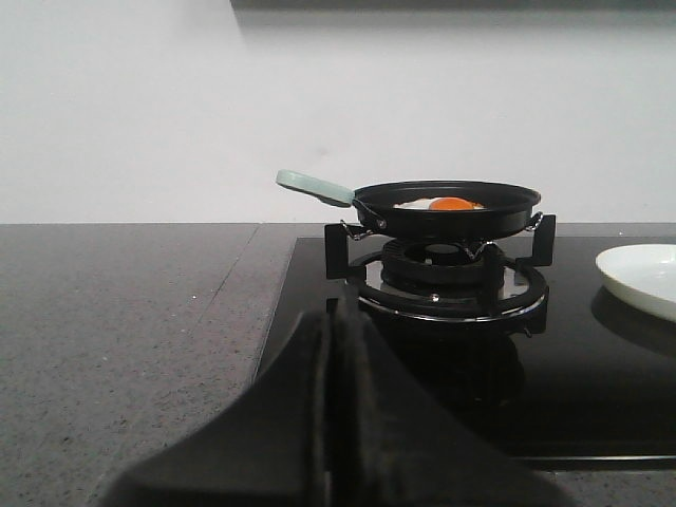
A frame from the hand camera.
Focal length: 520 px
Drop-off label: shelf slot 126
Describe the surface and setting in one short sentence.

A glossy black stovetop is set into a dark speckled countertop in front of a pale wall.

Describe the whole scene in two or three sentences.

A black pan with a pale green handle sits on a burner of a glossy black stovetop, with something white and orange inside it. A white, shallow dish is partly visible at the right edge. A dark speckled counter extends to the left, and a blurry dark gripper is at the bottom of the view.

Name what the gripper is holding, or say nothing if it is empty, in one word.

Nothing

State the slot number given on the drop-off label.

Slot 126

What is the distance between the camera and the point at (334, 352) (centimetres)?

11.3

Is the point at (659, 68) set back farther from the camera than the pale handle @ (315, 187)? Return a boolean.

True

